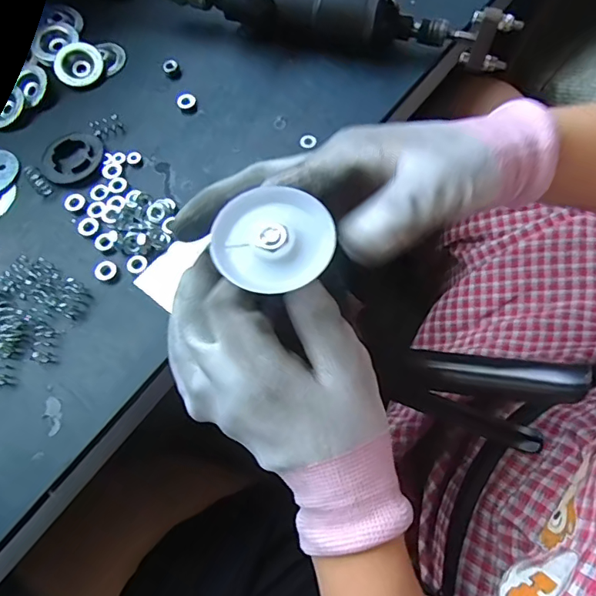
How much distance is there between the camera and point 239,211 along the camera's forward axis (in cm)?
20.4

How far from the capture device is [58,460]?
0.916 feet

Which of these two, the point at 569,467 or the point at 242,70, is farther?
the point at 242,70

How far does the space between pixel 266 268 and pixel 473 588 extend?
0.232 meters

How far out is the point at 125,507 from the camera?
1.214 feet

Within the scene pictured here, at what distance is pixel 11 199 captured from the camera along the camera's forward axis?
14.04 inches

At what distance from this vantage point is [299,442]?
0.213m

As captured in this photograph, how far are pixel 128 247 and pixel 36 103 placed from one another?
0.543ft

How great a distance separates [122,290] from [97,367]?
0.173 feet

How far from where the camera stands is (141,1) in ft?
1.412

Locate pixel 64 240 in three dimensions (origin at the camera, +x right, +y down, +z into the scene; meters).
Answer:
(-0.164, -0.040, 0.338)

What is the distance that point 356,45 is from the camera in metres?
0.384

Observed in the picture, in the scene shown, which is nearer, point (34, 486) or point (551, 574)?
point (551, 574)

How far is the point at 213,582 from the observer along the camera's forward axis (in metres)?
0.349

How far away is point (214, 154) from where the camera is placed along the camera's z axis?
0.362 metres

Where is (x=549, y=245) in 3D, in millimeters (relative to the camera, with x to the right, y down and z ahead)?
(210, -44, 402)

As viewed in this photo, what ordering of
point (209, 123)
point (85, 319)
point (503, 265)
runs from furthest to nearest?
point (503, 265), point (209, 123), point (85, 319)

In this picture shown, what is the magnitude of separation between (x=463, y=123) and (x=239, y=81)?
0.220 metres

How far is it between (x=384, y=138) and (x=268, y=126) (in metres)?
0.174

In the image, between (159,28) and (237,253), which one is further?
(159,28)

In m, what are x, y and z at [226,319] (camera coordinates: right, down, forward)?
(-0.032, 0.009, 0.214)

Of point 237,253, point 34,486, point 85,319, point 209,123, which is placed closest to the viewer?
point 237,253

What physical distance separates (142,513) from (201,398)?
19.4 cm
